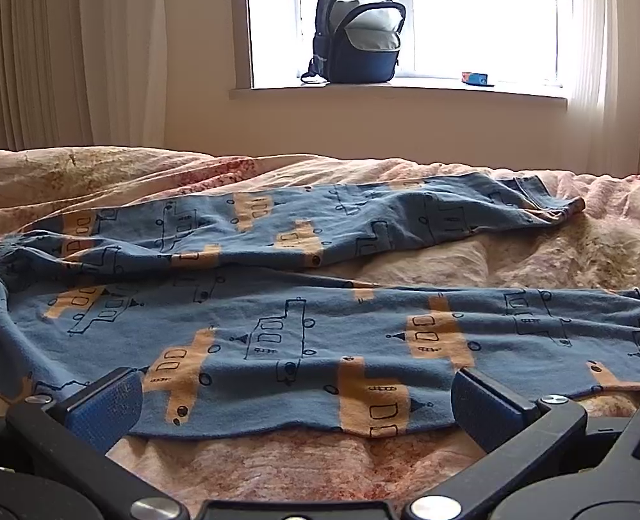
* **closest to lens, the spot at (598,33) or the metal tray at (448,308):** metal tray not found
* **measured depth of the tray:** not visible
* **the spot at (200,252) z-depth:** 16.5 in
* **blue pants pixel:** (291,308)
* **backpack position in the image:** (359,33)
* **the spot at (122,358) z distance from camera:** 12.8 in
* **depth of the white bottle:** not found
